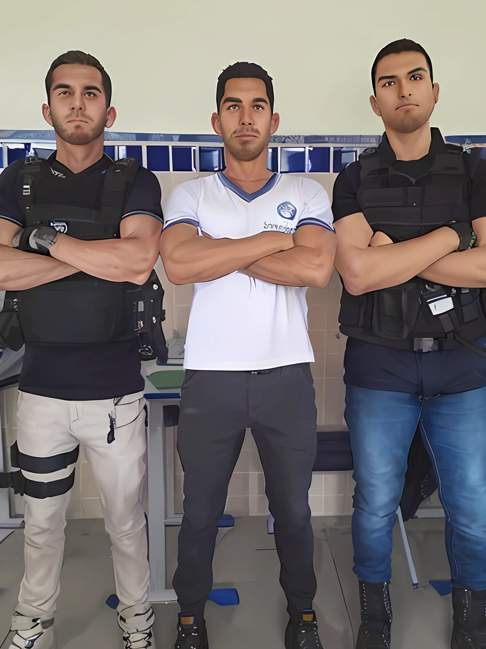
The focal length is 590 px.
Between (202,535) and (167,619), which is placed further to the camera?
(167,619)

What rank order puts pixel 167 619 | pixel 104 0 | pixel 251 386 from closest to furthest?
pixel 251 386, pixel 167 619, pixel 104 0

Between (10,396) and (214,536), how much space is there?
1510 mm

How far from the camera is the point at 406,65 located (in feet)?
6.06

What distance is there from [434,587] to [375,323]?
4.13ft

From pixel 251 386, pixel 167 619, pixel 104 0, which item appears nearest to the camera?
pixel 251 386

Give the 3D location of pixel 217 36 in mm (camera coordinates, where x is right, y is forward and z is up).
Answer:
(-111, 2672, 1276)

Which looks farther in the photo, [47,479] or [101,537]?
[101,537]

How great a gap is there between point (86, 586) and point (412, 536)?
1523mm

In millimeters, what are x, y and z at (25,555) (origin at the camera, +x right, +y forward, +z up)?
(-692, 1899, -736)

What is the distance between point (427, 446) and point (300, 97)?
1667 mm

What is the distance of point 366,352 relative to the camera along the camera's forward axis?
1.94 metres

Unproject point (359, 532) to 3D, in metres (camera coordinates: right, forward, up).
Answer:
(0.40, 1.99, -0.71)

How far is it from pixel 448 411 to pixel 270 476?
61 centimetres

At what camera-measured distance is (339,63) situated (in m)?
2.71

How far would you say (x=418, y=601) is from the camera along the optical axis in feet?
7.65

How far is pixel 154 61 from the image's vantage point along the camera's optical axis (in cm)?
269

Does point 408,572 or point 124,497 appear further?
point 408,572

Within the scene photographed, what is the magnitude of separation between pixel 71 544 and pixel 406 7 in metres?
2.90

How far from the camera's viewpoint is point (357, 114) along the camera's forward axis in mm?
2751

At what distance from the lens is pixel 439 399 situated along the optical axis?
75.4 inches

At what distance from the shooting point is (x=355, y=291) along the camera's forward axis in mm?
1858

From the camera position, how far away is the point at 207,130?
274 cm
